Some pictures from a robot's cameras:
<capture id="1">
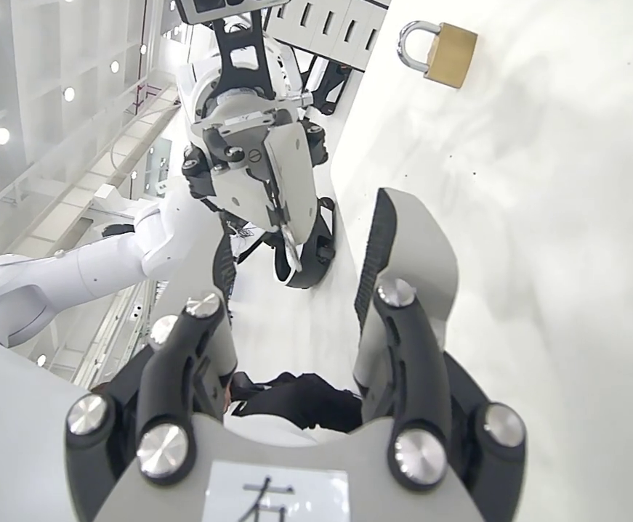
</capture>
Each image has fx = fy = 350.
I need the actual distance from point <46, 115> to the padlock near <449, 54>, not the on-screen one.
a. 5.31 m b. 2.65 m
a.
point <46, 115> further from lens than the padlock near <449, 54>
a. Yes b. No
a.
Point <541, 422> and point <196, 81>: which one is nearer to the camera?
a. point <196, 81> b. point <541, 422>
b.
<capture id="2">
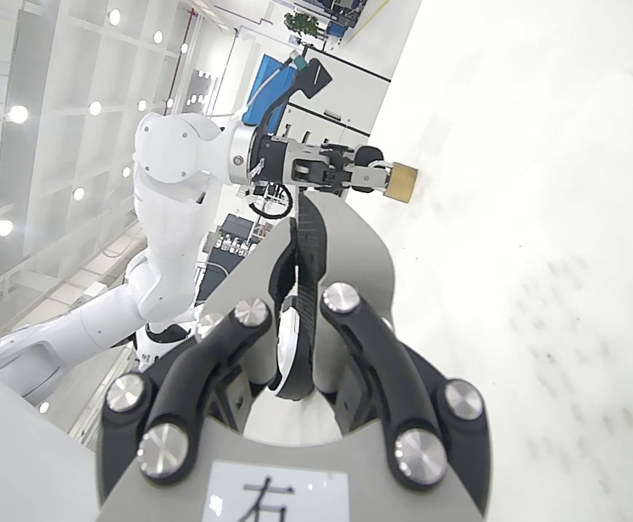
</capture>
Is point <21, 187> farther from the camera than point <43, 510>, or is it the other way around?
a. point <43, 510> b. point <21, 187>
b.
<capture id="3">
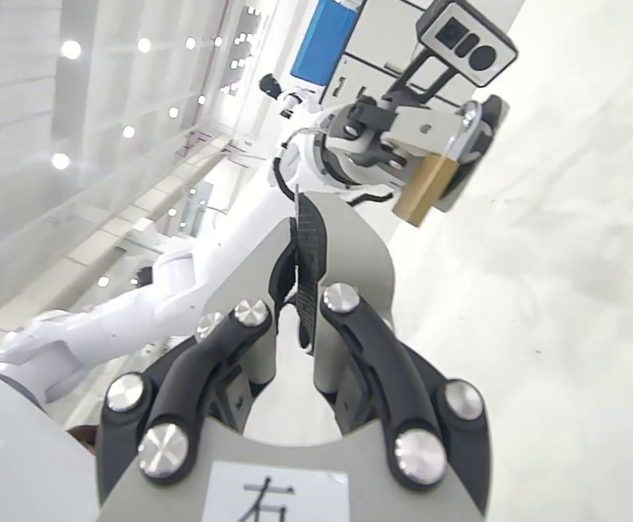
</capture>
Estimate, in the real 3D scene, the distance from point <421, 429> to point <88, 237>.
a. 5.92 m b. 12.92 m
a.
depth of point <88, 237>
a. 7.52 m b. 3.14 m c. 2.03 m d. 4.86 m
d.
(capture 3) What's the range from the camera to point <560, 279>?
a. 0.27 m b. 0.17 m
a.
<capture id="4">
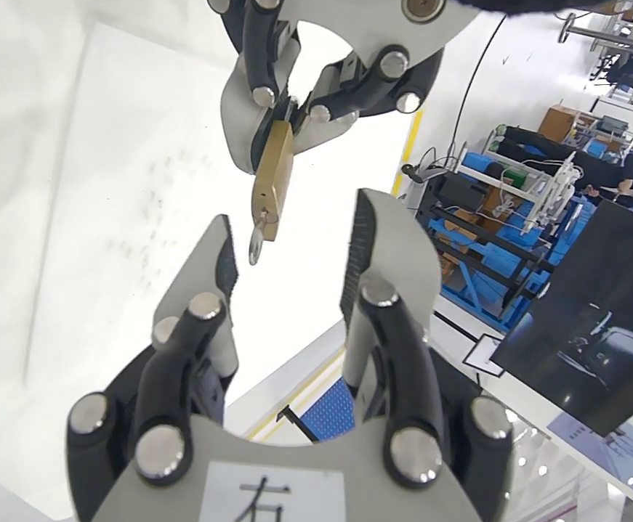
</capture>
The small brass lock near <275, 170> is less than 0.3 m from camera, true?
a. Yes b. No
a.
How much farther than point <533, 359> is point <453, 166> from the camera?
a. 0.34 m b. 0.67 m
b.
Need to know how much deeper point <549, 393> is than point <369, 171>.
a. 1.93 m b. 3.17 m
a.
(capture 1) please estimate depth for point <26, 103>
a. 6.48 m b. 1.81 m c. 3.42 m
c.
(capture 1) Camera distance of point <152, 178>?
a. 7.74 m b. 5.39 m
b.
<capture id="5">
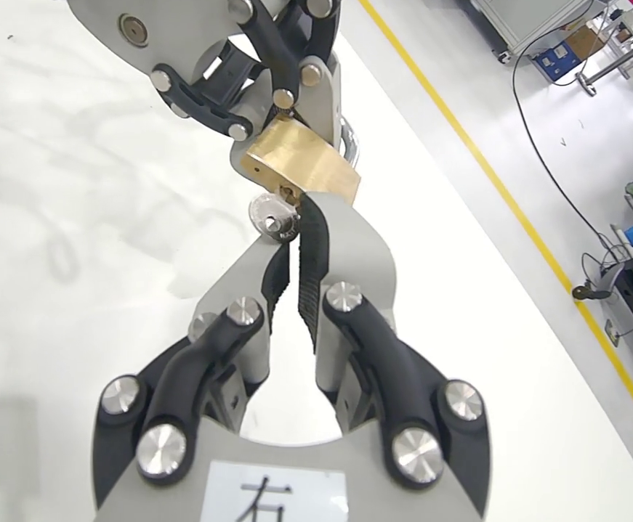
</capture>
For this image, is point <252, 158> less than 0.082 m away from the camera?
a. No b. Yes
a.
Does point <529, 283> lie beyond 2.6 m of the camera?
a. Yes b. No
b.
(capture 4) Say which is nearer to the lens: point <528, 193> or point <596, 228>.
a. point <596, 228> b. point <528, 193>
a.
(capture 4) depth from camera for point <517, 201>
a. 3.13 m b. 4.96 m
a.
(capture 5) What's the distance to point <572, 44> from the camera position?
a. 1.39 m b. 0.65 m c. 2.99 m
c.
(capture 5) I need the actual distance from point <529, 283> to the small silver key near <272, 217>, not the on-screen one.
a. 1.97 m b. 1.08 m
a.
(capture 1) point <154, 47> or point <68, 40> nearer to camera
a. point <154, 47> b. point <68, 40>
b.
